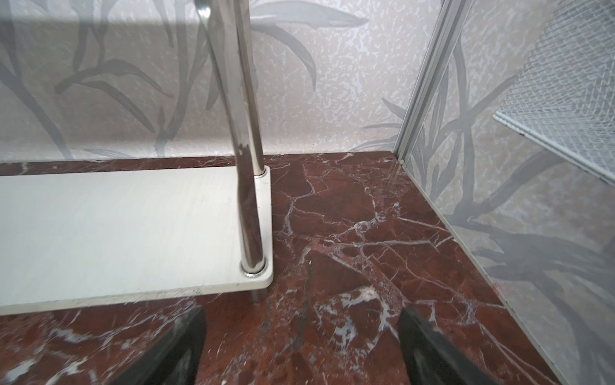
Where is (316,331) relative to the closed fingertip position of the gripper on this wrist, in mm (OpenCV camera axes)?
(21, 100, 161)

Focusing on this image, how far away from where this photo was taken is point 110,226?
271mm

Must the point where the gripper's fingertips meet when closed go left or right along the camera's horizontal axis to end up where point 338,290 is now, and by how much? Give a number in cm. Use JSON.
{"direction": "right", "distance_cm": 5.3}

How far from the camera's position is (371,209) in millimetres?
399

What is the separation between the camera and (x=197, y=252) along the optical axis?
249 mm

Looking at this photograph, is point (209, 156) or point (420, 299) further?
point (209, 156)

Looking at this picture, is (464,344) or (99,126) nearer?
(464,344)

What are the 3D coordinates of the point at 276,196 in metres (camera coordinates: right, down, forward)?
(-0.043, 0.005, 0.416)

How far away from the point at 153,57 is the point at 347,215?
1.498ft

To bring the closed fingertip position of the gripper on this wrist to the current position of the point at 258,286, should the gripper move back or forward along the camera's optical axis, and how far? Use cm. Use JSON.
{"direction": "forward", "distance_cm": 13.9}

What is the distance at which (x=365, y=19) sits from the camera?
1.332ft

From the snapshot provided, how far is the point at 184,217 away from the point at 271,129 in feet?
1.00

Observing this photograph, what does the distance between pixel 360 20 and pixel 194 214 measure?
433 mm

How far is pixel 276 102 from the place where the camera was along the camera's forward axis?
0.48 m

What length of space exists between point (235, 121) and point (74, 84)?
52.8 cm

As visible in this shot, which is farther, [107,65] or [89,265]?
[107,65]

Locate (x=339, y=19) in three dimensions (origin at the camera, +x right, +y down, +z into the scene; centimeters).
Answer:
(7.5, -30.4, 40.2)

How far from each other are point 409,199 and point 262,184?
28.6 cm

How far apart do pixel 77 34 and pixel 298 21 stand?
38.6 cm

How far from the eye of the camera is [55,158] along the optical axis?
0.51 metres

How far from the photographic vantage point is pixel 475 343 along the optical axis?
252mm

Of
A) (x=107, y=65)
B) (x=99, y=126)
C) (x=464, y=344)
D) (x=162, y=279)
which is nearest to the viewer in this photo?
(x=162, y=279)

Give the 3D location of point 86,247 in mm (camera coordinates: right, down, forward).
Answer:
(-243, 58, 248)

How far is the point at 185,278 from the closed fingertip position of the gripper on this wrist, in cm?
18.0

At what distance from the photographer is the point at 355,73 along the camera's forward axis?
1.520 feet

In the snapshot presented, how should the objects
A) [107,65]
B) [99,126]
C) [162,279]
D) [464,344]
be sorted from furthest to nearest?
1. [99,126]
2. [107,65]
3. [464,344]
4. [162,279]

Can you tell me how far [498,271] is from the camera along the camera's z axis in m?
0.35
